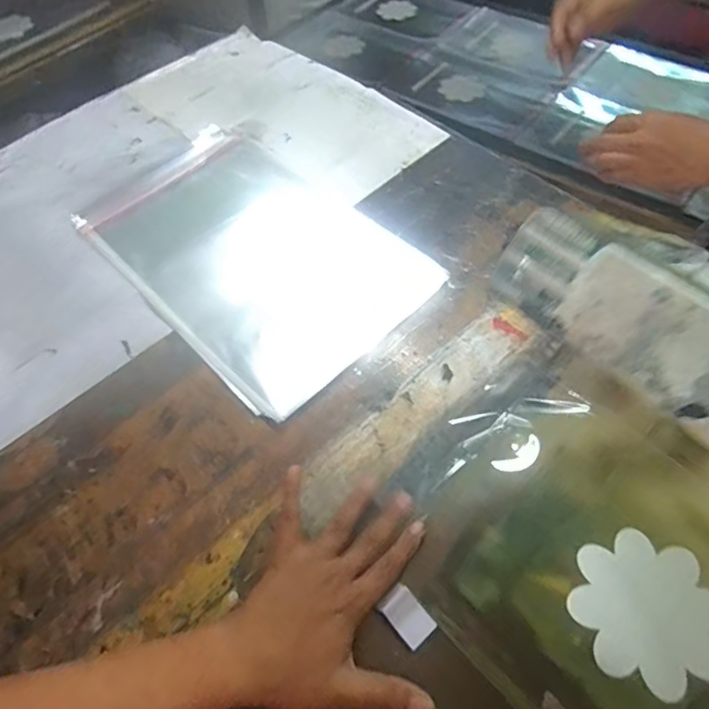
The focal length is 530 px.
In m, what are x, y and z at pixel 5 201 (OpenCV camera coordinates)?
(-0.480, -0.211, 0.727)

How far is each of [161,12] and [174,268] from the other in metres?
1.087

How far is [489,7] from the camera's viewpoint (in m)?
1.573

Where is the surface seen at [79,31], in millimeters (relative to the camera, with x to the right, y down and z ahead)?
(-647, -759, 1242)

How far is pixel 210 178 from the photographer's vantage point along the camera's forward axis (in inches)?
27.51

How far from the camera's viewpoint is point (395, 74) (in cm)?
142.1

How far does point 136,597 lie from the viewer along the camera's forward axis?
43.9cm

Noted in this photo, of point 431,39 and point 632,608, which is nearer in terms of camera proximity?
point 632,608

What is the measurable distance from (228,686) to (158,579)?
0.442 feet

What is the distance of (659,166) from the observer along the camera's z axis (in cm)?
58.1

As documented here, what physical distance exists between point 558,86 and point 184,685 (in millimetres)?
1482

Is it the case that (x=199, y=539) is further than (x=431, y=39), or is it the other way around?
(x=431, y=39)

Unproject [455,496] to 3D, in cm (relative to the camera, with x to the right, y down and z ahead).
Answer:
(8.8, 12.4, 46.3)

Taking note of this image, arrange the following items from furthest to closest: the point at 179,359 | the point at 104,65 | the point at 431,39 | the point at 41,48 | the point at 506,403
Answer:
the point at 431,39 > the point at 104,65 > the point at 41,48 > the point at 179,359 > the point at 506,403

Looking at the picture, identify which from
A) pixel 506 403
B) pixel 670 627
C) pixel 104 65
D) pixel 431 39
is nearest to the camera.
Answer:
pixel 670 627

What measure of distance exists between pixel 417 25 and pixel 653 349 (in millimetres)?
1704

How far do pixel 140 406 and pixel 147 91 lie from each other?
0.564 metres

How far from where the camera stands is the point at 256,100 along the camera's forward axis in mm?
798

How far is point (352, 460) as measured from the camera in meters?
0.492

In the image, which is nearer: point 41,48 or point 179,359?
point 179,359

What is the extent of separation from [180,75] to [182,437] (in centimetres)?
64.3

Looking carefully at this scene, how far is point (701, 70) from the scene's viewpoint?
52.40 inches

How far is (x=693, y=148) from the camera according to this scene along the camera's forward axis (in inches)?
21.90
